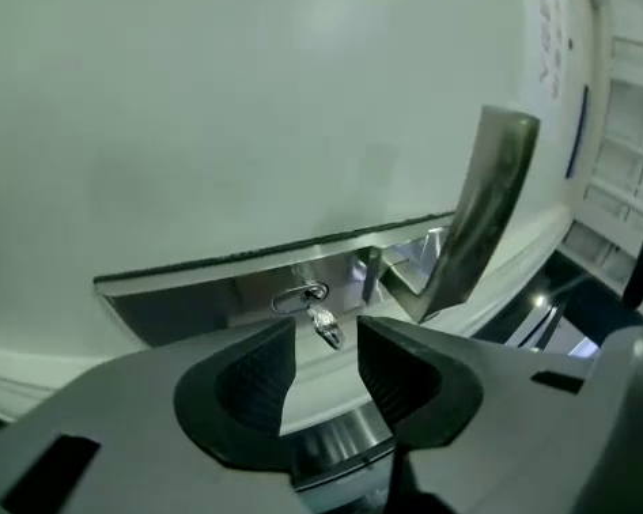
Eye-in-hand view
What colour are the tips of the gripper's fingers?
Black
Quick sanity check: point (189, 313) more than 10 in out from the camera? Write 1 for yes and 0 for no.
0
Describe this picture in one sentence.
A gripper with two dark fingers is open in front of a pale door that has a shiny metal lever handle and a lock plate with a key in it.
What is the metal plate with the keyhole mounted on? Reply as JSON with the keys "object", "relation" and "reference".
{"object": "metal plate with the keyhole", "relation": "on", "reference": "white door"}
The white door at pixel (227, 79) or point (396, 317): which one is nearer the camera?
white door at pixel (227, 79)
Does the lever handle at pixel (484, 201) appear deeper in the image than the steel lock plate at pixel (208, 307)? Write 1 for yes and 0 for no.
0
